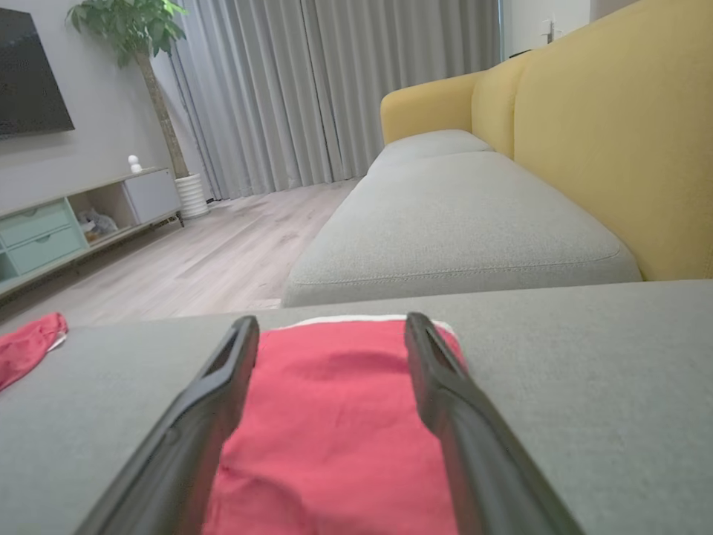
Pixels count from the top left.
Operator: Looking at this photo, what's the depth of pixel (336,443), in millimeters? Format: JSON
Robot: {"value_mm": 183}
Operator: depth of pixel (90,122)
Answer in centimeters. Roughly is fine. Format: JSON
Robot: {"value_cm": 257}
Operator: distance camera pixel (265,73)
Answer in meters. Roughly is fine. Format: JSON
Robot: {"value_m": 3.44}
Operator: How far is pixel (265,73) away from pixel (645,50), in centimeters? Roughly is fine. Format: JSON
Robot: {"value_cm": 345}
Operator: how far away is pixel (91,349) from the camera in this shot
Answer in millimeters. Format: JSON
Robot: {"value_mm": 416}
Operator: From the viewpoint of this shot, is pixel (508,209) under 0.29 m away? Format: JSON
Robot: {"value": false}
